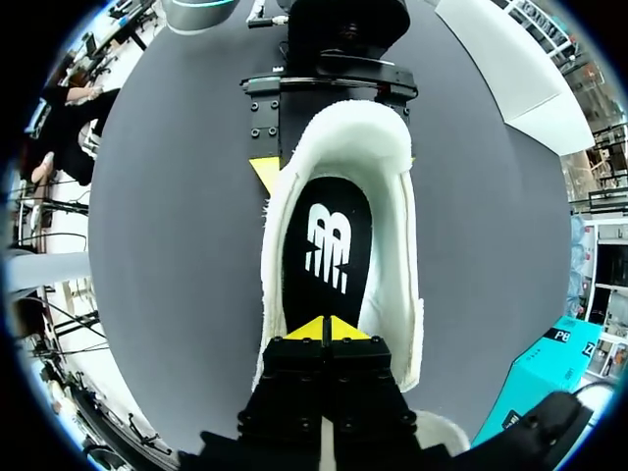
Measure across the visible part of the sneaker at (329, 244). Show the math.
True size ≈ 7.7 cm
Opposite edges: (263, 243), (415, 246)
Size in pixels = √((415 - 263)² + (246 - 243)²) = 152 px
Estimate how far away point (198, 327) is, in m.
0.168
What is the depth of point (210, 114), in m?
0.168
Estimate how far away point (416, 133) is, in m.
0.185
